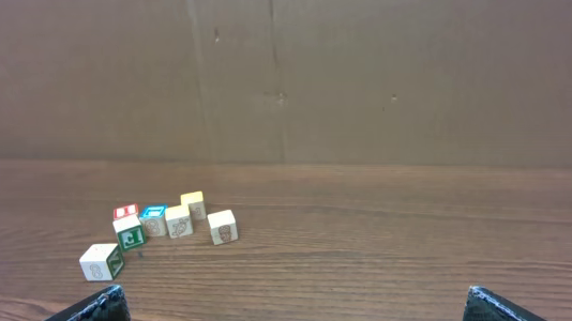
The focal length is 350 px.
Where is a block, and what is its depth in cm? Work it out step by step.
Pixel: (102, 263)
Endpoints: (100, 244), (103, 281)
Span in the image = sqrt((103 - 100)**2 + (281 - 244)**2) = 37 px
Actual span ~ 4.2 cm
Distance = focal length * actual span / span in the image = 350 * 4.2 / 37 = 39.7 cm
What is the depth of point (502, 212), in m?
0.460
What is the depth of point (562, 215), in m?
0.444
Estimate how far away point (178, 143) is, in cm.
69.3
